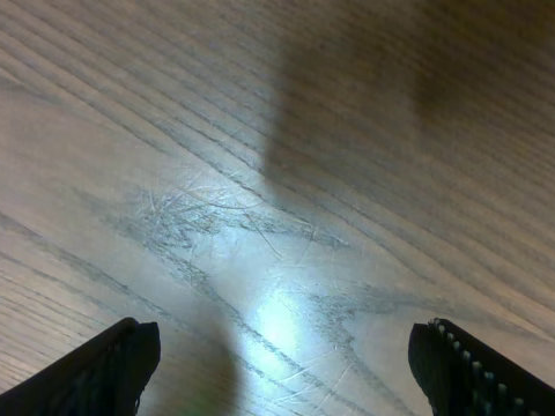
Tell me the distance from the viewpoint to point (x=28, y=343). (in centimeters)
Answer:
20.6
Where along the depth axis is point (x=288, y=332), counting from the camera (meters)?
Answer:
0.186
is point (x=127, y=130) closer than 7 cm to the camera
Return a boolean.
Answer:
false
